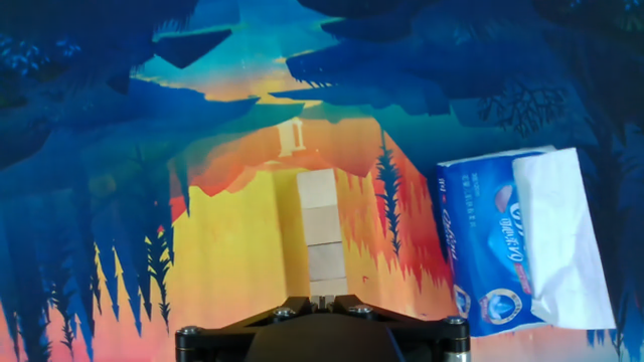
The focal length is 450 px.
[INFO] camera-to-tan block seen at column 325, row 254 distance (cm): 36.4
[INFO] the tan block seen at column 325, row 254 grip opening (cm): 2.7
